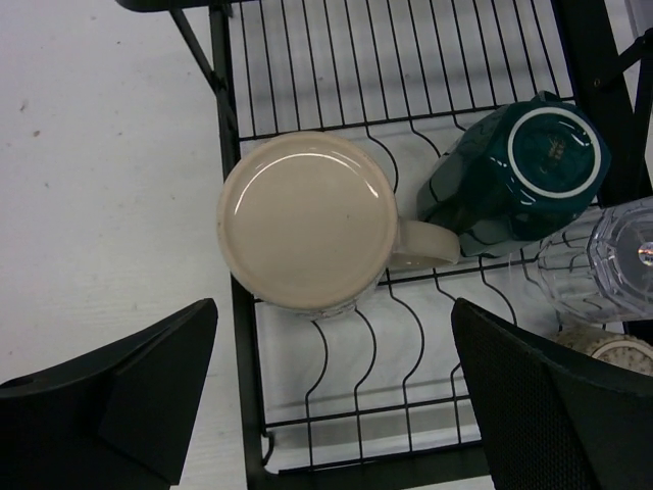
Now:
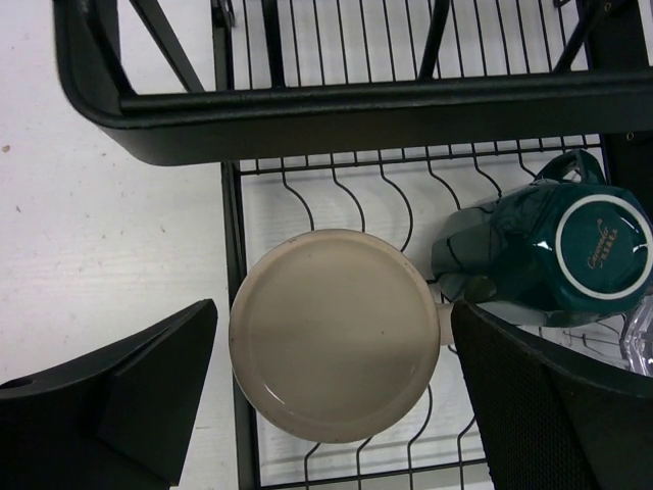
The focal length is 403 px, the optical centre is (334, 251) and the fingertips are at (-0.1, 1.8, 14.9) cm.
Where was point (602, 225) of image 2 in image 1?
[550, 134]
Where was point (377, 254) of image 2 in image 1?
[342, 154]
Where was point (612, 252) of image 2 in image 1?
[562, 157]
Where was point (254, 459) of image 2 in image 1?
[258, 402]
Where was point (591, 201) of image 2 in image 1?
[538, 114]
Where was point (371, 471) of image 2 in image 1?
[369, 407]
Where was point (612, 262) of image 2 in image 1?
[563, 165]
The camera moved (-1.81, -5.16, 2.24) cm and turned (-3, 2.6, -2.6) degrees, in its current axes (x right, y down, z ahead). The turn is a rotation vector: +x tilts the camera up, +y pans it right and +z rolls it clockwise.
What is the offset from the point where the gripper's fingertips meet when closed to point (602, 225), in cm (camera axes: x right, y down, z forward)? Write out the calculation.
Match in image 1: (550, 134)
Lens distortion: small
With the camera's turn undone = (550, 134) rotated by (3, -2.6, 2.6) degrees = (536, 123)
Shift in y = 123 − 225 = -102 px
Pixels from centre = 123 − 251 = -128 px
Depth = (focal length × move down − pixels from centre × move ahead) ÷ shift = (403 × (-5.16) − (-128) × 2.24) ÷ (-102) = (-2079.48 − (-286.72)) ÷ (-102) = -1792.76 ÷ (-102) = 17.6 cm
Right of the camera ≈ 11.9 cm
Down from the camera ≈ -1.2 cm
Offset = (right, down, depth) − fingertips = (11.9, -1.2, 17.6) − (-0.1, 1.8, 14.9) = (12.0, -3.0, 2.7) cm
Between the fingers? no
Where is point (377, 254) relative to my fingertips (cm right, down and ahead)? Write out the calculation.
Match in image 1: (342, 154)
Lens distortion: small
With the camera's turn undone = (342, 154) rotated by (3, -2.6, 2.6) degrees = (329, 131)
Shift in y = 131 − 254 = -123 px
Pixels from centre = 131 − 251 = -120 px
Depth = (focal length × move down − pixels from centre × move ahead) ÷ shift = (403 × (-5.16) − (-120) × 2.24) ÷ (-123) = (-2079.48 − (-268.8)) ÷ (-123) = -1810.68 ÷ (-123) = 14.7 cm
Right of the camera = (x − centre x) × depth ÷ focal length = (377 − 334) × 14.7 ÷ 403 = 1.6 cm
Down from the camera = (y − centre y) × depth ÷ focal length = (254 − 251) × 14.7 ÷ 403 = 0.1 cm
Offset = (right, down, depth) − fingertips = (1.6, 0.1, 14.7) − (-0.1, 1.8, 14.9) = (1.7, -1.7, -0.2) cm
Between the fingers? maybe
